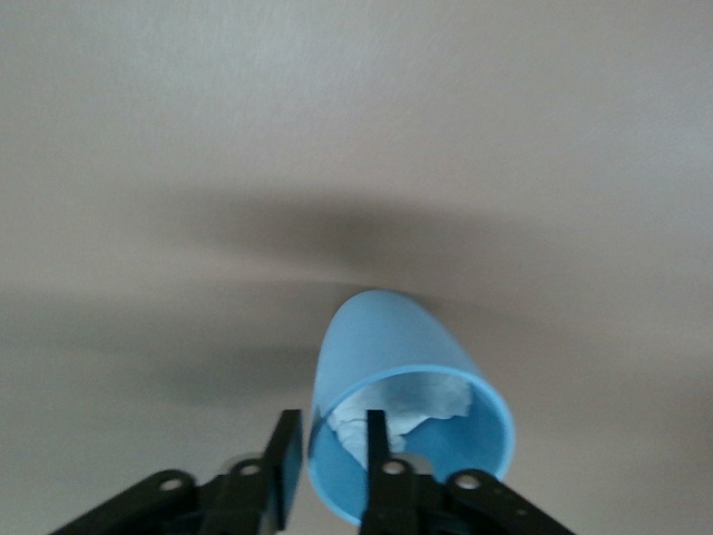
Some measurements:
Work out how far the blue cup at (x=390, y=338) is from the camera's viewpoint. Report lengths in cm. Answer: 18.4 cm
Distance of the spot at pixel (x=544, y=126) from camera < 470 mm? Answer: yes
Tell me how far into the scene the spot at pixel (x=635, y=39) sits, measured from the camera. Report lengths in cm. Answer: 22.0 cm
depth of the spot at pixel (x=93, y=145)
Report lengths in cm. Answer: 21.1 cm
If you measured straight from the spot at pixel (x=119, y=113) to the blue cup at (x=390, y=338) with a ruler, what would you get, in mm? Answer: 168 mm
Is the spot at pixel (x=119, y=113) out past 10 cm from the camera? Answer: yes
